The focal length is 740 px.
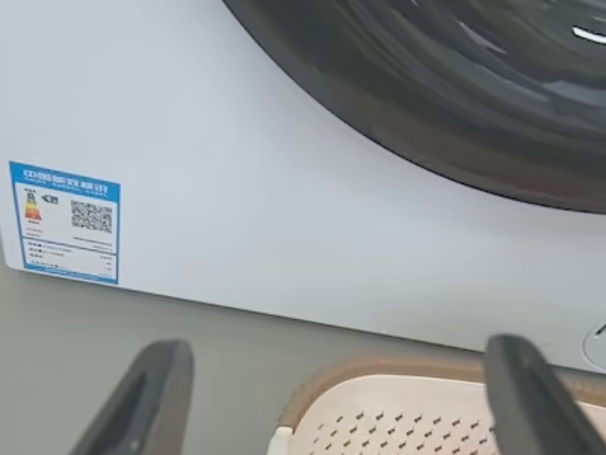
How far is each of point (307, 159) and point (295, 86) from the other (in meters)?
0.06

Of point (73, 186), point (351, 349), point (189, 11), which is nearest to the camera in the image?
point (189, 11)

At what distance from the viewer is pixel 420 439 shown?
1.585 ft

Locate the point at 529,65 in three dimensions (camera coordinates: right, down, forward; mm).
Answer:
(114, -81, 367)

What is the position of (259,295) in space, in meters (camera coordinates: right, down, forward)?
(-0.033, 0.052, 0.566)

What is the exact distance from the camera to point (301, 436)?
16.62 inches

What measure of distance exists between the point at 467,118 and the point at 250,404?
283 mm

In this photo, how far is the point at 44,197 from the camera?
1.635 feet

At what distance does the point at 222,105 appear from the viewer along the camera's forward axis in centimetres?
42.0

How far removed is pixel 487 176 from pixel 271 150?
0.420 feet

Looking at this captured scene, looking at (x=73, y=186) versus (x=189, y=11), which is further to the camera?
(x=73, y=186)

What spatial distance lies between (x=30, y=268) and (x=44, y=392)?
9.2 cm

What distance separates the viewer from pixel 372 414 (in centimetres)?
45.9

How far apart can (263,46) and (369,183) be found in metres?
0.13

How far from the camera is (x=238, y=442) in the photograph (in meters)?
0.53

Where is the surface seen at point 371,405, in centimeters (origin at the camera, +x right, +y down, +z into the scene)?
(4.2, 11.0, 45.2)

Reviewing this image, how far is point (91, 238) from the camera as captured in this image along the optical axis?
0.53m

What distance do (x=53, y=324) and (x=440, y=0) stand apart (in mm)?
380

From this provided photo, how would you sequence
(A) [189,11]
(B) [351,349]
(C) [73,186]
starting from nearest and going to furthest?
(A) [189,11] < (C) [73,186] < (B) [351,349]

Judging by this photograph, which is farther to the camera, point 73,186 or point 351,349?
point 351,349

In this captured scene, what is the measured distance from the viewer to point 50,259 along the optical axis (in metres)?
0.55

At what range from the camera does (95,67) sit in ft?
1.34
